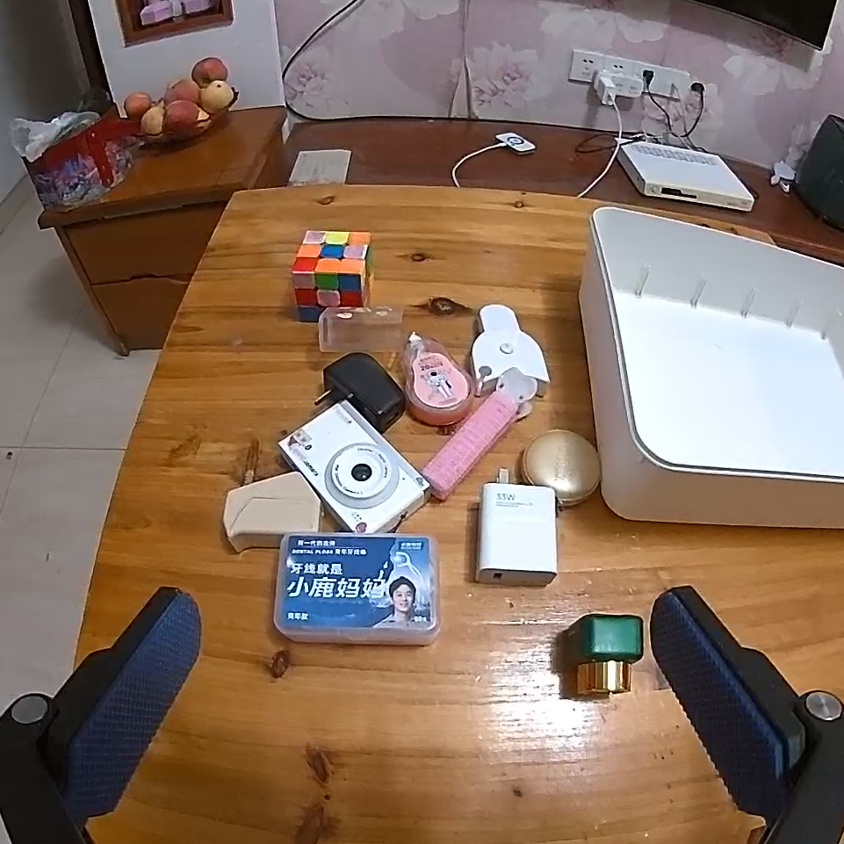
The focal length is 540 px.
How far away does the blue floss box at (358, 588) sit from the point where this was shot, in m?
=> Estimated at 0.277 m.
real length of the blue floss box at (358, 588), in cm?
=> around 8.9 cm
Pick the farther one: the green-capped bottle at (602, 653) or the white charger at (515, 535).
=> Farther: the white charger
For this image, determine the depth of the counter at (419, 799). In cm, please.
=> Roughly 24.4 cm.
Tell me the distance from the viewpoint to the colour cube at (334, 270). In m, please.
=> I'd say 0.382 m.
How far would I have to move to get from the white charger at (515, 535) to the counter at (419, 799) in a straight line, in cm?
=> Best guess: 16.0 cm.
